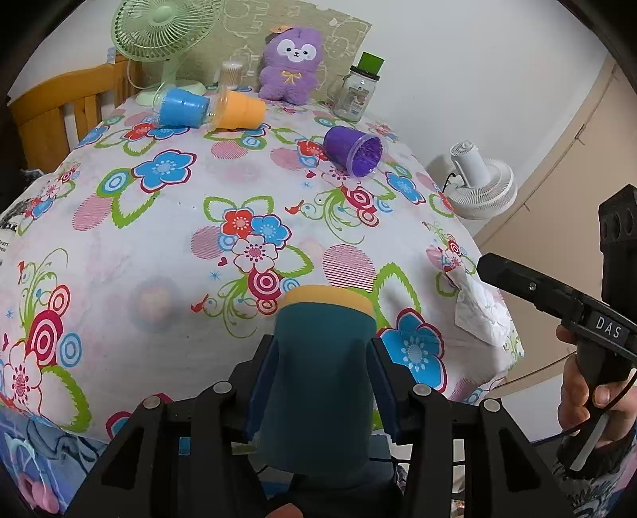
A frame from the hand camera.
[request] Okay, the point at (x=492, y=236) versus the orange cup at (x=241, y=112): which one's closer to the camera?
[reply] Of the point at (x=492, y=236) and the orange cup at (x=241, y=112), the shallower in depth is the orange cup at (x=241, y=112).
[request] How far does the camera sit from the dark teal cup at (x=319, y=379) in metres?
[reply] The z-distance from the camera to the dark teal cup at (x=319, y=379) is 0.115 m.
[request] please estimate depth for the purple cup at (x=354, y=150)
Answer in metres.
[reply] The depth of the purple cup at (x=354, y=150) is 0.293 m.
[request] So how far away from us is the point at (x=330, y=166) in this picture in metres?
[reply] Measured from the camera, the point at (x=330, y=166) is 0.339 m away.
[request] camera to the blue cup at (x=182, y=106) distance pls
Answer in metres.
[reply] From the viewpoint of this photo, the blue cup at (x=182, y=106) is 0.259 m away.
